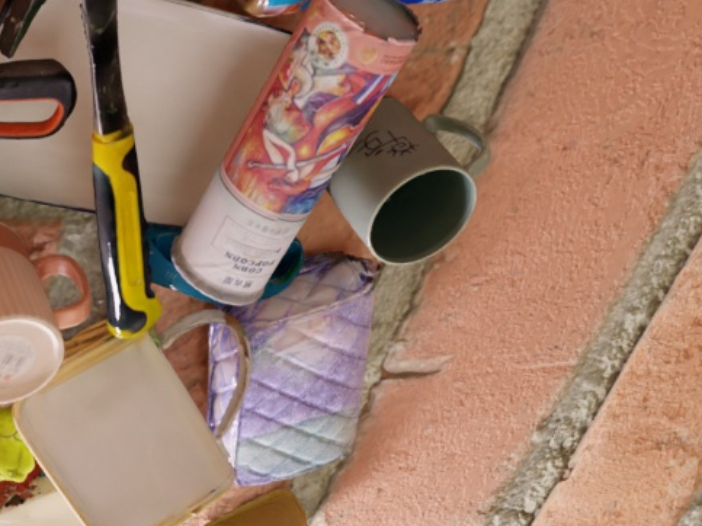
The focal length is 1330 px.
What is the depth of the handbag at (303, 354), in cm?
108.4
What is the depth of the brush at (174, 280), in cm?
97.1
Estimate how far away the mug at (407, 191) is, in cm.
94.8
